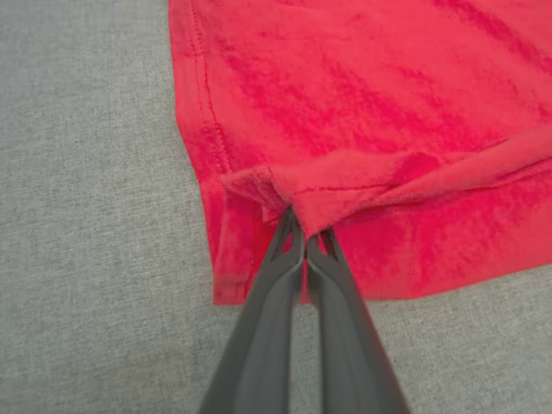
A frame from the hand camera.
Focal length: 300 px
I'm checking: pixel (0,193) further than 30 cm from the camera?
no
Could you work out the distance between pixel (165,176) and pixel (438,362)? Use a full sentence.
Measured point to point, pixel (165,176) and pixel (438,362) are 14.3 cm apart.
What depth would a depth sensor at the camera report for pixel (234,144)? Tell me briefly.
The picture puts pixel (234,144) at a depth of 14.3 cm.
